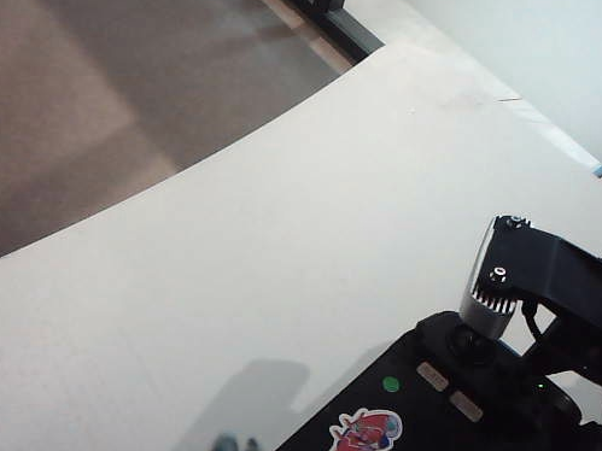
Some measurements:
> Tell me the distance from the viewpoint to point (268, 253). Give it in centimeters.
40.1 cm
